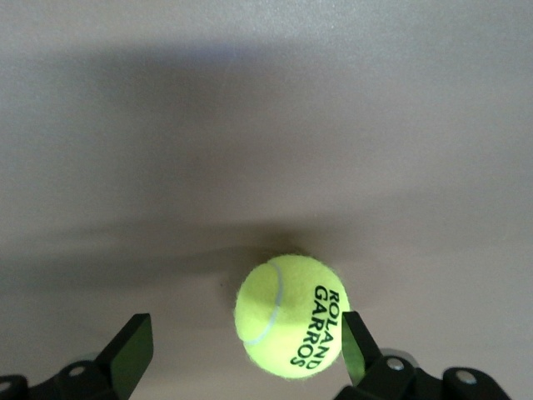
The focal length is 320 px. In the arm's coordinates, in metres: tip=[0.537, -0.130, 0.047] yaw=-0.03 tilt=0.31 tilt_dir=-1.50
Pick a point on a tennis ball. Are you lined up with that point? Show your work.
Tennis ball: pixel (291, 304)
Spot straight below the gripper: (247, 302)
Offset right in the image: about 0.023 m
Offset up in the image: about 0.005 m
Image right, in the arm's axes = (cos(yaw), sin(yaw)) = (cos(-0.03), sin(-0.03)) = (1.000, -0.030)
Image up, in the arm's axes = (-sin(yaw), cos(yaw)) = (0.030, 1.000)
Move = offset right * image right + offset up * image up = 0.023 * (1.000, -0.030) + 0.005 * (0.030, 1.000) = (0.023, 0.004) m
Goal = tip + move = (0.537, -0.130) + (0.023, 0.004) = (0.560, -0.126) m
Length of the move = sqrt(0.023^2 + 0.004^2) = 0.023 m
Lined up (within 0.02 m)? 0.023 >= 0.02, so no
